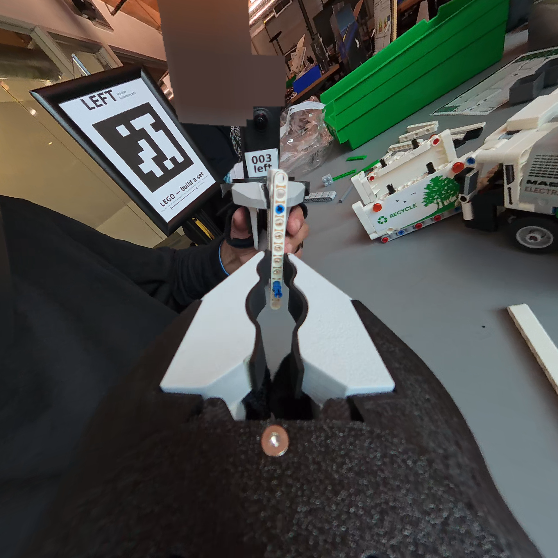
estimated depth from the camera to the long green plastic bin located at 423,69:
0.40 m.
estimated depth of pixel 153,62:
3.97 m.
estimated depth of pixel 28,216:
0.30 m.
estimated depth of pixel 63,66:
2.31 m.
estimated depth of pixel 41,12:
2.25 m.
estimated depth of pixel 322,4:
4.54 m.
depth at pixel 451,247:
0.20 m.
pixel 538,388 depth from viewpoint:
0.12 m.
